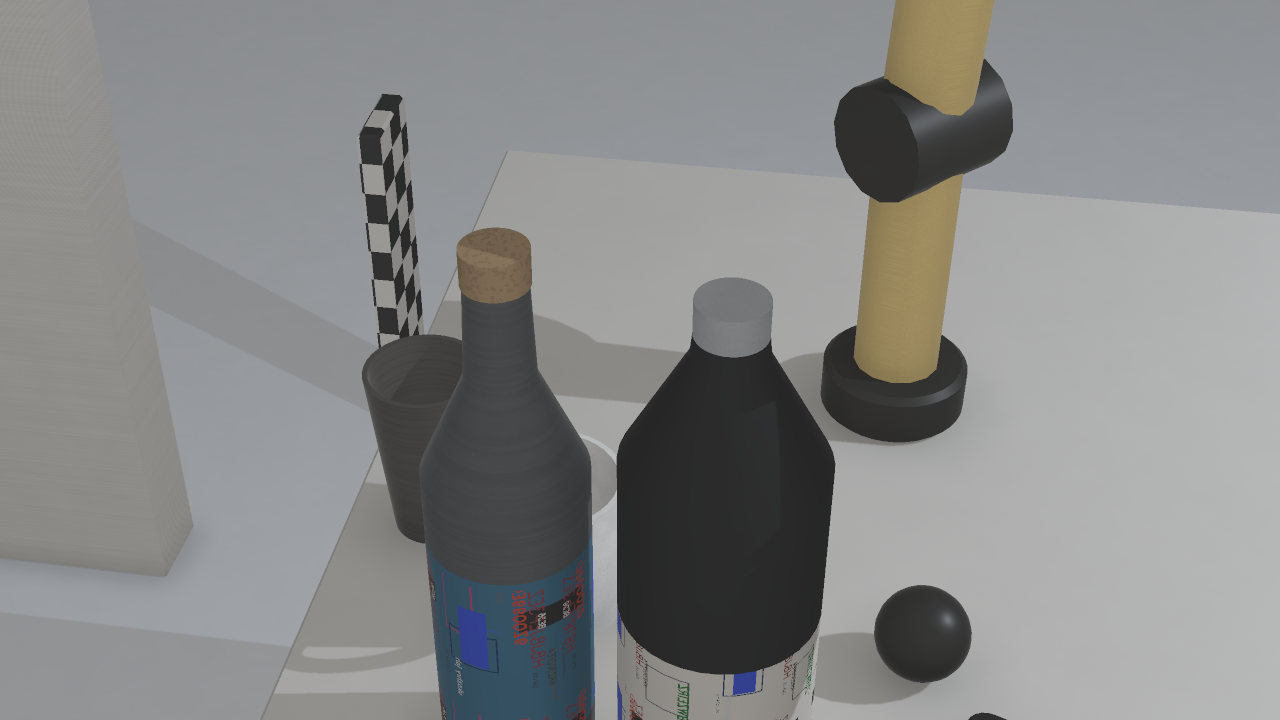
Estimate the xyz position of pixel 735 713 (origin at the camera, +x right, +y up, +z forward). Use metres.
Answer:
(0.040, -0.148, 0.716)

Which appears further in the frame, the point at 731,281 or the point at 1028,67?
the point at 1028,67

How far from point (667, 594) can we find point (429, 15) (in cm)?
297.2

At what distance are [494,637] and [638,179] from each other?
0.614 metres

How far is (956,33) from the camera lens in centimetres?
91.3

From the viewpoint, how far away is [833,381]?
1066 mm

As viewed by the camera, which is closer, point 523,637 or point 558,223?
point 523,637

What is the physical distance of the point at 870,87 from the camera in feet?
3.110

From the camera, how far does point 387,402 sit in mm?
921

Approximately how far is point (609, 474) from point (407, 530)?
0.136 metres

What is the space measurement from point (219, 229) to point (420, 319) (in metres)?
0.569

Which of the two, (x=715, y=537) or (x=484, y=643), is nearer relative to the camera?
(x=715, y=537)

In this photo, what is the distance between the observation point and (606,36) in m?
3.440

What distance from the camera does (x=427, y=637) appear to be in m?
0.931

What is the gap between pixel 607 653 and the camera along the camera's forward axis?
922 millimetres

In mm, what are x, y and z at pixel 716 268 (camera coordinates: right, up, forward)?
(54, 65, 1222)

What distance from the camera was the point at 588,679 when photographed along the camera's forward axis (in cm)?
82.1
